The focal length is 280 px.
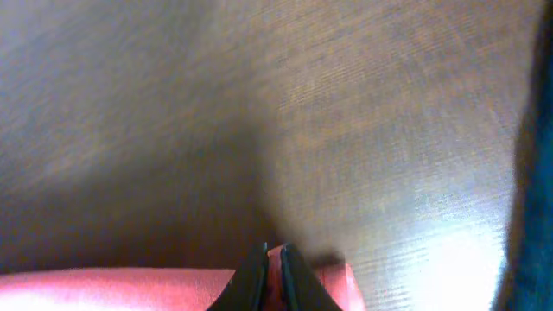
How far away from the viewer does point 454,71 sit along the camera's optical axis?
0.137m

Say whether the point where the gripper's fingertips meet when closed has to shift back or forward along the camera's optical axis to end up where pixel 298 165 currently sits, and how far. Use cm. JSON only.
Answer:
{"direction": "forward", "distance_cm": 6.1}

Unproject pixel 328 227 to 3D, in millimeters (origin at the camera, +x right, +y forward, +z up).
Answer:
(30, 153, -40)

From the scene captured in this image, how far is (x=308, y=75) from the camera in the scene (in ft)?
0.503

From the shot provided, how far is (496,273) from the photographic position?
0.442ft

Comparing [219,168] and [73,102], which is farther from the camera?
[73,102]

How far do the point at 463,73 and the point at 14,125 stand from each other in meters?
0.291

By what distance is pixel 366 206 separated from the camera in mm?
148

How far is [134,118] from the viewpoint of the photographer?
179 millimetres

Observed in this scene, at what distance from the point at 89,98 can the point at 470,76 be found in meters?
0.226

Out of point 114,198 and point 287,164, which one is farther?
point 114,198

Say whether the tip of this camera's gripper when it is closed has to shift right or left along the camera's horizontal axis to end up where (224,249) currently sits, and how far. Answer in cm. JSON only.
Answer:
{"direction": "left", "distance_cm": 2.9}

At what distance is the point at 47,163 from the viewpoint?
0.196 m

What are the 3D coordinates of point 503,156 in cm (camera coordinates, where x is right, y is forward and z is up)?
(11.0, 13.3, -0.1)

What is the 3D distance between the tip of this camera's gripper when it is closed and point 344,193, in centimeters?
6.9

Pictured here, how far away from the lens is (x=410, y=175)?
0.468ft

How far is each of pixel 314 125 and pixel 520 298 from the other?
0.419 ft

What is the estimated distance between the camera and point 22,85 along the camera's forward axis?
20.0cm

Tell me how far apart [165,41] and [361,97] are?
0.404 ft

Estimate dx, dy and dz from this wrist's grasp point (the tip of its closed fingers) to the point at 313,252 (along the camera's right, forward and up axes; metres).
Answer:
(0.022, 0.060, -0.020)

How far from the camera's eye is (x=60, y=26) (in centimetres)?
19.1

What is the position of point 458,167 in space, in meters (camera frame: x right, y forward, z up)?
(0.091, 0.138, -0.006)

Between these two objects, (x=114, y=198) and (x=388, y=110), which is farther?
(x=114, y=198)

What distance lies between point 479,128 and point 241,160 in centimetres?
12.3

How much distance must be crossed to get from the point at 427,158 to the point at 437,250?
0.155ft
